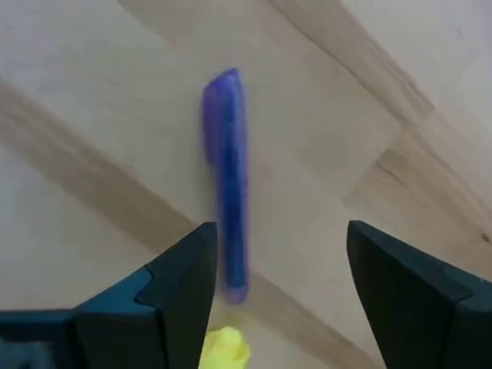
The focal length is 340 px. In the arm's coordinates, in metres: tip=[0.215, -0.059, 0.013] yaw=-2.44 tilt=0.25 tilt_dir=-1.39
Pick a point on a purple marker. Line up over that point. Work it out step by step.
Purple marker: pixel (227, 175)
Spot straight below the gripper: (273, 215)
Offset right in the picture: about -0.019 m
Offset up in the picture: about 0.018 m
Picture right, in the arm's axes = (cos(yaw), sin(yaw)) = (cos(-2.44), sin(-2.44)) = (-0.764, -0.645)
Picture up, in the arm's axes = (-sin(yaw), cos(yaw)) = (0.645, -0.764)
Move = offset right * picture right + offset up * picture up = -0.019 * (-0.764, -0.645) + 0.018 * (0.645, -0.764) = (0.026, -0.001) m
New position = tip + move = (0.215, -0.059) + (0.026, -0.001) = (0.241, -0.060) m
Length of the move = sqrt(0.026^2 + (-0.001)^2) = 0.026 m
Lined up before moving (within 0.02 m)? 0.026 >= 0.02, so no
